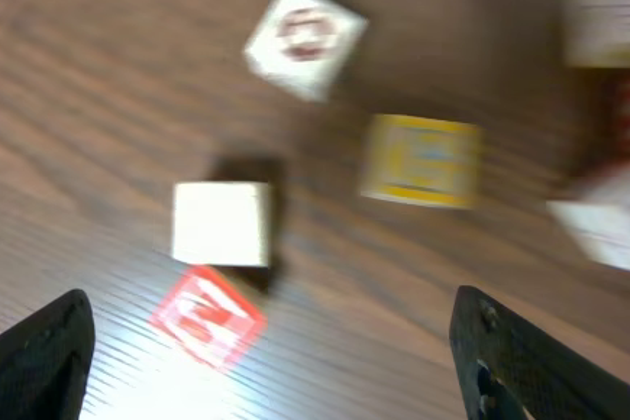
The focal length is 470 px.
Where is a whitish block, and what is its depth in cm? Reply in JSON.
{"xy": [307, 31], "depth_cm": 17.9}
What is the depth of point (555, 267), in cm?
19.0
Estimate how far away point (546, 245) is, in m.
0.19
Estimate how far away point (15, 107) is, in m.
0.22
